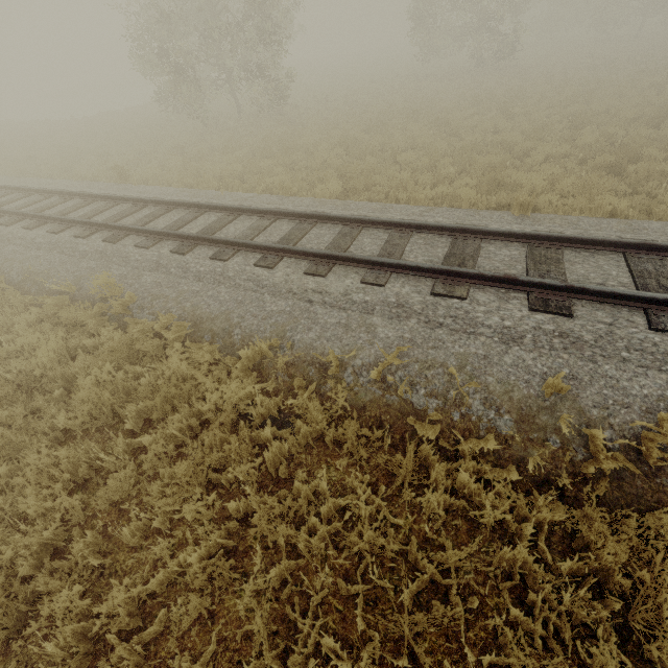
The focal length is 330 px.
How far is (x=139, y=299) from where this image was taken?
629cm

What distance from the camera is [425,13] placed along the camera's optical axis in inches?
884

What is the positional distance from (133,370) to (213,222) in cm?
428

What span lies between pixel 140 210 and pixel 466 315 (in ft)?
29.9

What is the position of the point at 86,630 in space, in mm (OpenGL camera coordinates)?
(-2235, -2678, -3012)

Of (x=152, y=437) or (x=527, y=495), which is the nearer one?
(x=527, y=495)

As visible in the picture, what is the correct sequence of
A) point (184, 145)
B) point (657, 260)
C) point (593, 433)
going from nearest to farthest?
1. point (593, 433)
2. point (657, 260)
3. point (184, 145)

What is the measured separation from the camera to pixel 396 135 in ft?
45.8

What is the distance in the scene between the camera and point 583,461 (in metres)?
3.60

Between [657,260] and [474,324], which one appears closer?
[474,324]

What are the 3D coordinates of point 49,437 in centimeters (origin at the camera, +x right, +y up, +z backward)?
(-388, -142, -455)

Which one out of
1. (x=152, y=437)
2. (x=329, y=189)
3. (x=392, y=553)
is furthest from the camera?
(x=329, y=189)

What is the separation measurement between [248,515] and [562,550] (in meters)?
3.21

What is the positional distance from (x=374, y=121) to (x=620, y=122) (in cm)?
942

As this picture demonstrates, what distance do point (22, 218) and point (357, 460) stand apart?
11.7 m

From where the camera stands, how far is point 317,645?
9.52ft

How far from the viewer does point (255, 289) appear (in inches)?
238

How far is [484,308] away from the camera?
16.1ft

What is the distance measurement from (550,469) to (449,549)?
152cm

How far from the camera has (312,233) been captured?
23.7 ft

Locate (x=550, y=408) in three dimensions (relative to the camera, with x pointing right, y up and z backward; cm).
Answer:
(250, -86, -386)

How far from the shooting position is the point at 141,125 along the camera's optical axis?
2027 cm

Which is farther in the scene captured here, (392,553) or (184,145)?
(184,145)
